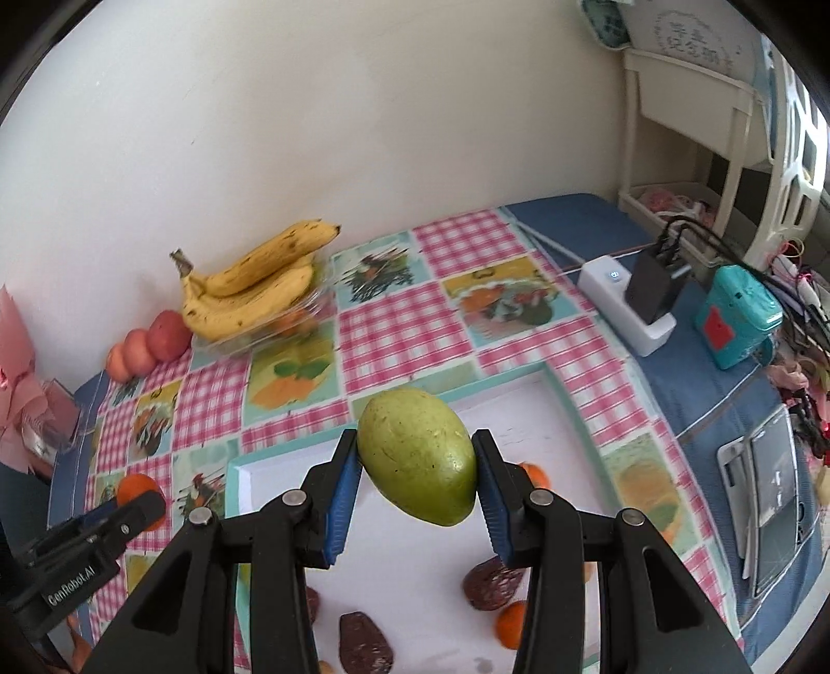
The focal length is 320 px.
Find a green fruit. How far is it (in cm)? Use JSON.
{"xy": [416, 452], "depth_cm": 9.6}
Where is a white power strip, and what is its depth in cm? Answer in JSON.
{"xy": [603, 279], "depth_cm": 28.0}
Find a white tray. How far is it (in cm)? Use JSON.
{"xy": [396, 553], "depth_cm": 20.3}
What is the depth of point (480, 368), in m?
0.275
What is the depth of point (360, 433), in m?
0.107
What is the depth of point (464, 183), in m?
0.406
